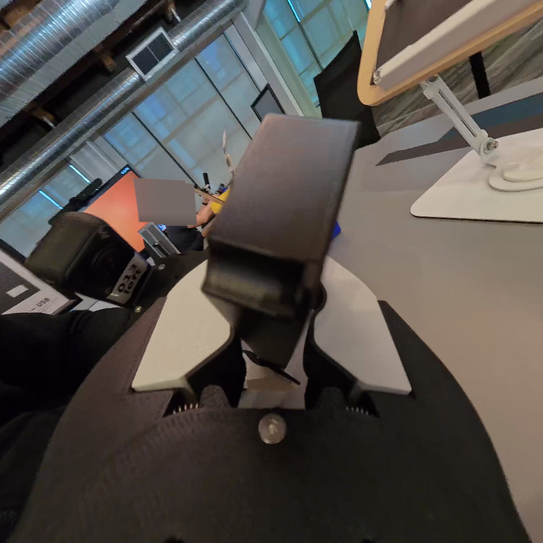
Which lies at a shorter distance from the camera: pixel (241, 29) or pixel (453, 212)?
pixel (453, 212)
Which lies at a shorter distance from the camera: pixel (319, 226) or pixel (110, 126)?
pixel (319, 226)
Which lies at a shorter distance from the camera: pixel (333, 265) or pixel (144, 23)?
pixel (333, 265)
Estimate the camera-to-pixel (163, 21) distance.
11.9 feet
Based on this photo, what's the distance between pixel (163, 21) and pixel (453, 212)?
18.0 feet
